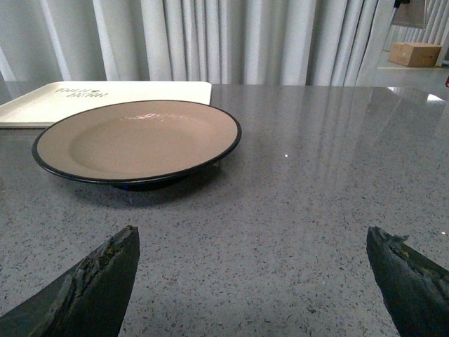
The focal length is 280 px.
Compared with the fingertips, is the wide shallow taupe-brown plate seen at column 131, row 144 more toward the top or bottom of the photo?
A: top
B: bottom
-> A
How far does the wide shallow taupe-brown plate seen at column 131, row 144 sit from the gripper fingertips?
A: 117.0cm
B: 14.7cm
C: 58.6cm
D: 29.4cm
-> D
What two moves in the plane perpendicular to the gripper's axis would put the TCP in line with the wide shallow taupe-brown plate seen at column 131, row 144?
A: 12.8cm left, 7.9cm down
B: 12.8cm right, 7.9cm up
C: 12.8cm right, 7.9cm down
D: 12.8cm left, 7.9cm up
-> A
